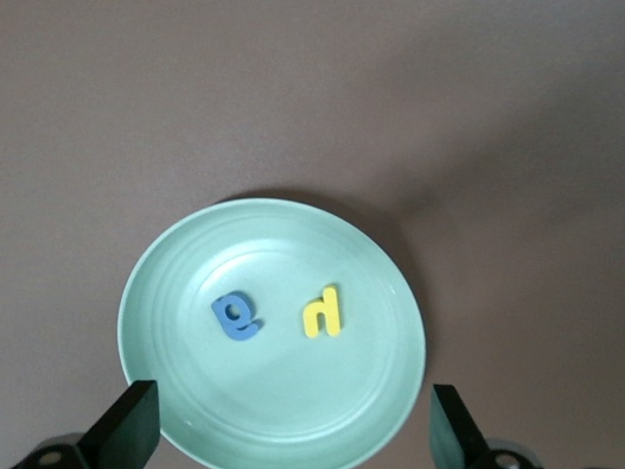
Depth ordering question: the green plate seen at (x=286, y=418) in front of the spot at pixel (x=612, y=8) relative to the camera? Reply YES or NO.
NO
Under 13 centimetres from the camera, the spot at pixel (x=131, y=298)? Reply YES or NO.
NO
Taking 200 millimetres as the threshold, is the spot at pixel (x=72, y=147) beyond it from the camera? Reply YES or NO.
YES
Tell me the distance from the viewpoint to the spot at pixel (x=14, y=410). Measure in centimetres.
35.8 centimetres
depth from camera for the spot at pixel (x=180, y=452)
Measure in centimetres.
35.2 centimetres
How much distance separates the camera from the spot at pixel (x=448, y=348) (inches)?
12.1 inches
